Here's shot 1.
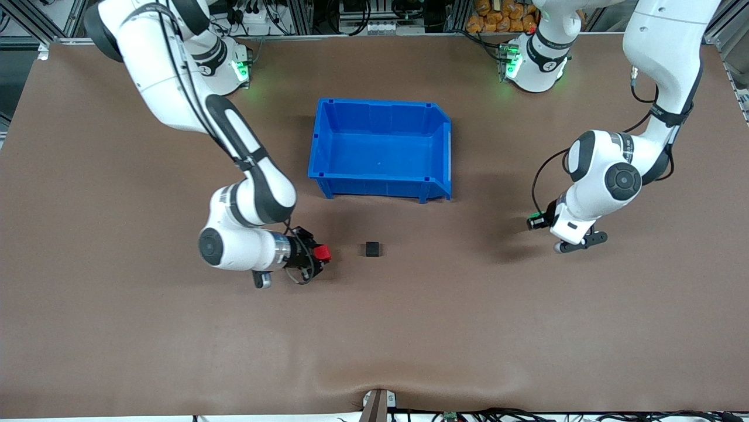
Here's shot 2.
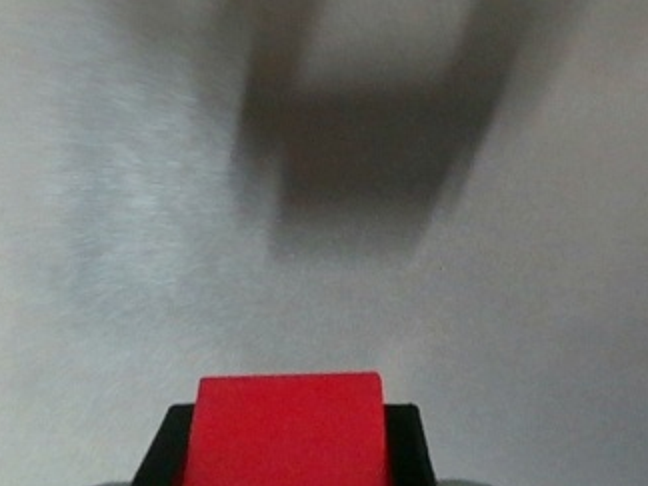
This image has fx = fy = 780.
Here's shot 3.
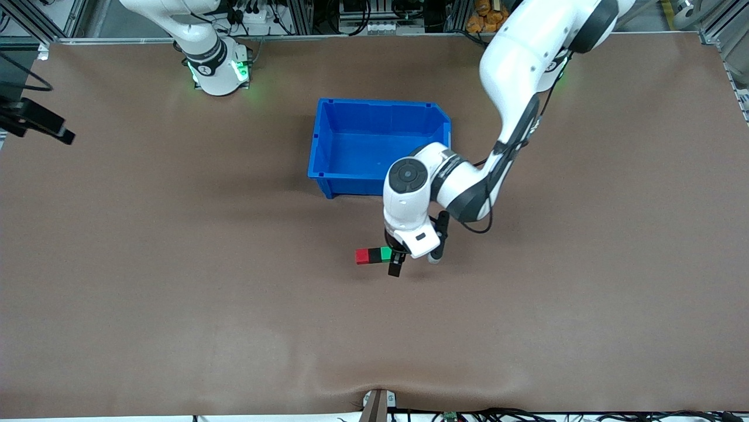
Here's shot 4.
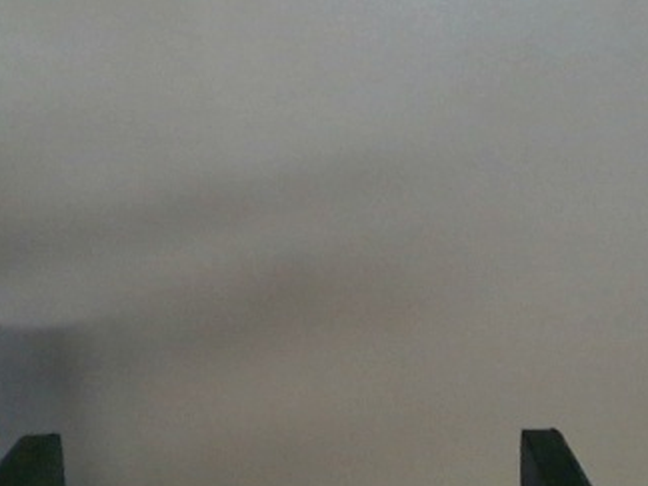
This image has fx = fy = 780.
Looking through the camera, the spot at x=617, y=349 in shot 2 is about 22.6cm away.
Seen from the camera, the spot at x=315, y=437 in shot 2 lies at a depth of 14.0cm.
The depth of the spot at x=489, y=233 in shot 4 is 62.9cm.
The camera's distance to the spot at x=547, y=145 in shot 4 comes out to 60.6cm.
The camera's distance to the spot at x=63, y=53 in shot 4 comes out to 62.1cm.
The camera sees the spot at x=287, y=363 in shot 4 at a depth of 67.6cm.
